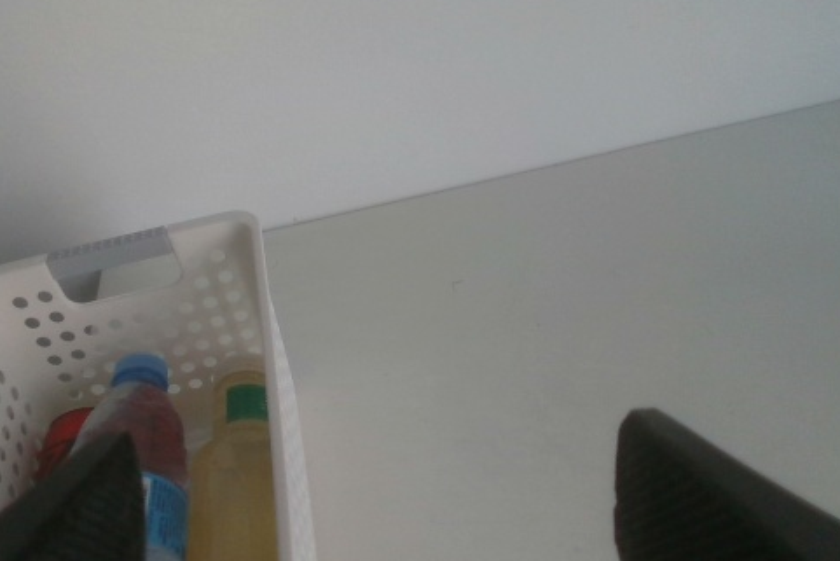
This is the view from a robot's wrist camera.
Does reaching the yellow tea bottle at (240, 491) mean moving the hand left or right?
Left.

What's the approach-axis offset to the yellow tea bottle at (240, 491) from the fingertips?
24.1 cm.

